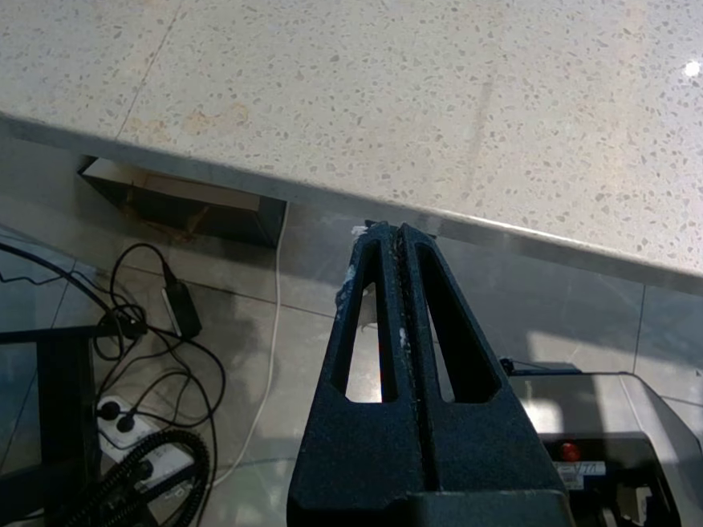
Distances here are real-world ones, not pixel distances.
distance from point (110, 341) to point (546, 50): 101.3 cm
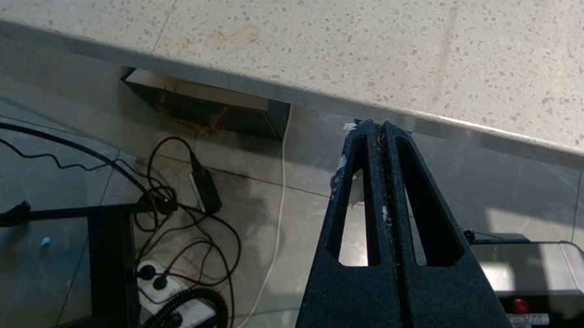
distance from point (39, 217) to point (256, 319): 61.2 cm
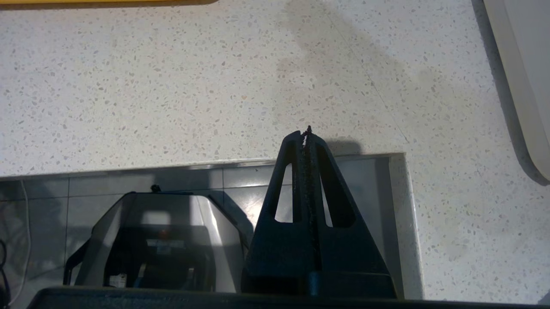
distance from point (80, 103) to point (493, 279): 39.4 cm
